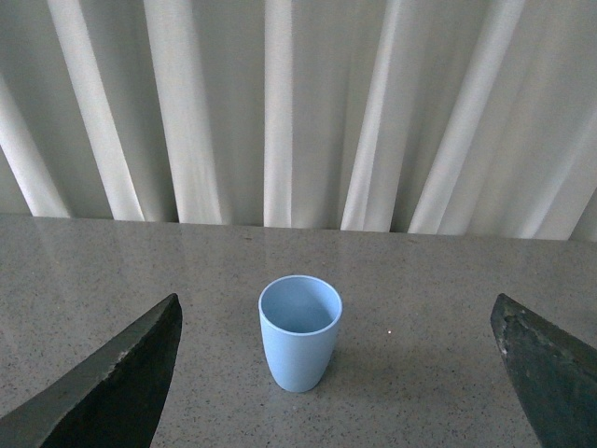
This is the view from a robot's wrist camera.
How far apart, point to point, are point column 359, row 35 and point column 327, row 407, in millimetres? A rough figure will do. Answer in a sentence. Point column 327, row 407 lies at a distance from point column 359, row 35 of about 461 mm.
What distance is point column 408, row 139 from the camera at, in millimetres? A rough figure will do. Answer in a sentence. From the viewpoint of this photo, point column 408, row 139 is 568 mm away.
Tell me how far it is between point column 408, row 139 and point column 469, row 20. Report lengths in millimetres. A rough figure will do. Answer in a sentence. The actual distance between point column 408, row 139 and point column 469, row 20 is close to 171 mm.
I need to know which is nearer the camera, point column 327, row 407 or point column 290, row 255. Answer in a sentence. Depth-wise, of point column 327, row 407 and point column 290, row 255, the nearer is point column 327, row 407.
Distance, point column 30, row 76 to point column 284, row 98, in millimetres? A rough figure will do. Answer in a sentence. The estimated distance from point column 284, row 98 to point column 30, row 76 is 379 mm.
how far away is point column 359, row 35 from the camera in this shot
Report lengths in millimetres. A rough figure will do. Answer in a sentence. The scene depth at point column 359, row 35 is 499 mm.
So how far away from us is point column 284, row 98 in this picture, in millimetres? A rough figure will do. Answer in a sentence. The camera's distance to point column 284, row 98 comes out to 512 mm.
